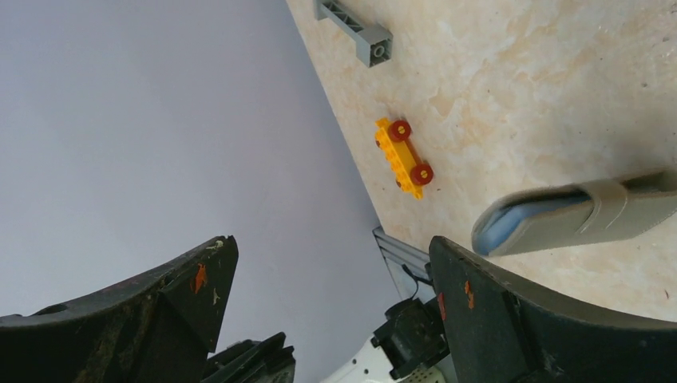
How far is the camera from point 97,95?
22.75 inches

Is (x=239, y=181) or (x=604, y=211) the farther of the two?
(x=239, y=181)

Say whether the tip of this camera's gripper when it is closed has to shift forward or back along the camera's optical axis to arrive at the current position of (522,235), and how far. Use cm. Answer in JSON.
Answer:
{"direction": "forward", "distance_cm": 2.8}

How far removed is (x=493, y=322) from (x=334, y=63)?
0.533 m

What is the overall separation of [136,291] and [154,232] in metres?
0.621

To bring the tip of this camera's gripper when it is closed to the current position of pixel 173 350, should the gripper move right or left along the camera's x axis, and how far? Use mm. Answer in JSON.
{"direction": "left", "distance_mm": 41}

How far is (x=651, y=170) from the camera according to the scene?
0.216m

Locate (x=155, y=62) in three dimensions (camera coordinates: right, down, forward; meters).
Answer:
(-0.322, -0.231, 0.601)

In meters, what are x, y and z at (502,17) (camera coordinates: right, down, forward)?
(0.123, -0.133, 0.258)

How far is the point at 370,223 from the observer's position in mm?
774

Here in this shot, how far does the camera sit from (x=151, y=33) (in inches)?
23.41

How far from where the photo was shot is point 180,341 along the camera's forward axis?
0.320 ft

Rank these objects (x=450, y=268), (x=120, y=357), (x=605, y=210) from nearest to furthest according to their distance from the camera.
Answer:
(x=120, y=357), (x=450, y=268), (x=605, y=210)

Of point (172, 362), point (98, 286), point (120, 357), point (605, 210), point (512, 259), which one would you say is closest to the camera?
point (120, 357)

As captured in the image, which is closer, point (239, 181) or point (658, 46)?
point (658, 46)

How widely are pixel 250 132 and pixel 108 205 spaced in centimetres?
28.0

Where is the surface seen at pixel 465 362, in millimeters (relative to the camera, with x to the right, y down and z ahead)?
(39, 52, 106)

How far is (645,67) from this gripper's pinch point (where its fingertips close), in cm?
20.7

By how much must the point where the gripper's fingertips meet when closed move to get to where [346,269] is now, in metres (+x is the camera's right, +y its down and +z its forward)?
(0.020, 0.147, 0.618)

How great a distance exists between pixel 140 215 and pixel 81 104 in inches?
8.26

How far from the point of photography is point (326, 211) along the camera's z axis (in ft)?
2.415

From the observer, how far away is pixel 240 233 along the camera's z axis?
0.682 meters

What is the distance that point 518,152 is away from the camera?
30.6 cm

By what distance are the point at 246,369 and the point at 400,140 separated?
1.175 feet

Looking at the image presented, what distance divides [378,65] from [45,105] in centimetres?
54.2

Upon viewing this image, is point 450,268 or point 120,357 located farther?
point 450,268

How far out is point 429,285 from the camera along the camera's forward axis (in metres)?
0.609
